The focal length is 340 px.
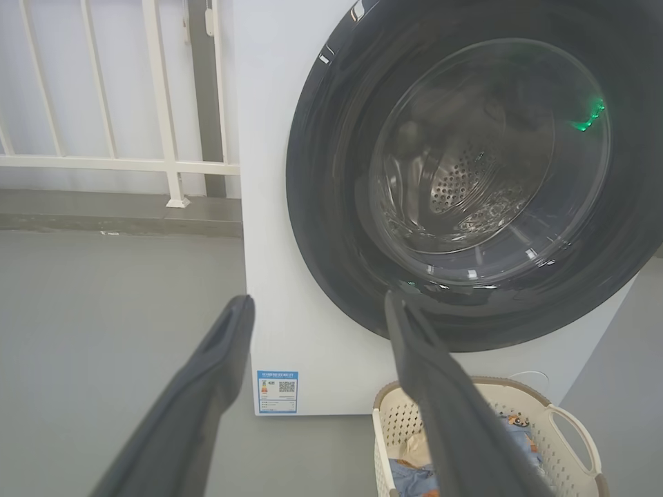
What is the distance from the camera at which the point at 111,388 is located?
2.089ft

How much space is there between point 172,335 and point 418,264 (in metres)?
0.604

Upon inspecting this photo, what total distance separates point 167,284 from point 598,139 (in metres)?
1.001

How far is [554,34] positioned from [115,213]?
1336mm

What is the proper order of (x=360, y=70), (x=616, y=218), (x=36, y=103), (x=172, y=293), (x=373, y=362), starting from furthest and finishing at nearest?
(x=36, y=103) > (x=172, y=293) > (x=373, y=362) > (x=616, y=218) > (x=360, y=70)

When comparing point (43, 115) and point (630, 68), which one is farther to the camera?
point (43, 115)

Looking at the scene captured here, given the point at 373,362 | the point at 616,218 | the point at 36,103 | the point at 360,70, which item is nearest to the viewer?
the point at 360,70

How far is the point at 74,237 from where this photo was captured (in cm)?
118.0

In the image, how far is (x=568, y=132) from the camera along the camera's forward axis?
417 millimetres

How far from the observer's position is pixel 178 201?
4.144 feet

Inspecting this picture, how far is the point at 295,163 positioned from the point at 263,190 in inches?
2.29

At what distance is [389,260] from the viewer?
1.509 ft

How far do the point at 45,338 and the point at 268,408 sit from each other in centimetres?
57.2

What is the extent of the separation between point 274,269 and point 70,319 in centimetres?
68.0

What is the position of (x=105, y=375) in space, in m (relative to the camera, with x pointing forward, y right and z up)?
(0.666, -0.460, -0.258)

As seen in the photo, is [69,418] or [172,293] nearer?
[69,418]

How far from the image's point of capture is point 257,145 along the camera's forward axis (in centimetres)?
38.2

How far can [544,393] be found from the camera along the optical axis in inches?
24.37

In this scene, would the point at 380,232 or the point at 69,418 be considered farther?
the point at 69,418

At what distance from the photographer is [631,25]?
0.319 metres

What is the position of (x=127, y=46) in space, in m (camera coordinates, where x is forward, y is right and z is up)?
(1.052, -0.632, 0.628)

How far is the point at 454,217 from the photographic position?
0.488 meters

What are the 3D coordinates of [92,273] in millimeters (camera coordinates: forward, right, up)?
(992, -712, -73)
